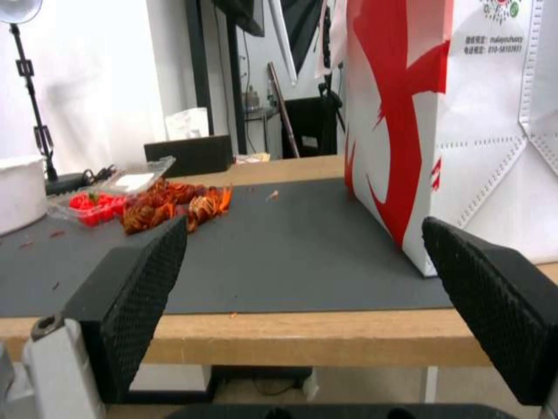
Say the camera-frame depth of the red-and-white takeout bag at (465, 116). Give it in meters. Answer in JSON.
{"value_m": 0.23}
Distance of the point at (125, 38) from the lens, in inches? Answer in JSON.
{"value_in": 33}
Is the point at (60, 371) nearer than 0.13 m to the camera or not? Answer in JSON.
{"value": true}
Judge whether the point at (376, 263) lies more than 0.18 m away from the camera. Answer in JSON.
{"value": true}
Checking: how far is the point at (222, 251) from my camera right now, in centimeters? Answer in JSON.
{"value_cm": 37}
